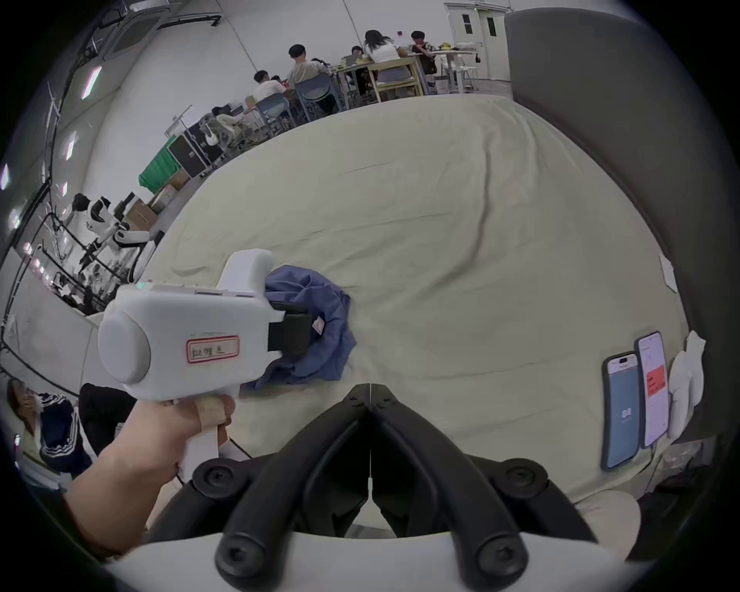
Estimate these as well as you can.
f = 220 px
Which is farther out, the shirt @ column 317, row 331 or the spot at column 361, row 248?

The spot at column 361, row 248.

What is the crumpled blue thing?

It is a bunched-up piece of blue fabric.

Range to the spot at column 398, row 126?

Approximately 594 mm.

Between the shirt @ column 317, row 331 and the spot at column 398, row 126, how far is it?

Approximately 720 mm.

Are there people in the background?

Yes, several people are sitting at tables in the background.

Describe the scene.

A wide fisheye view shows a bed-like surface covered with a pale, wrinkled sheet, with a dark grey panel along the right side. A hand on the left holds a white gripper device near some bunched-up cloth, and two phones lie on the right. In the background, several people sit at tables in a large room with white walls.

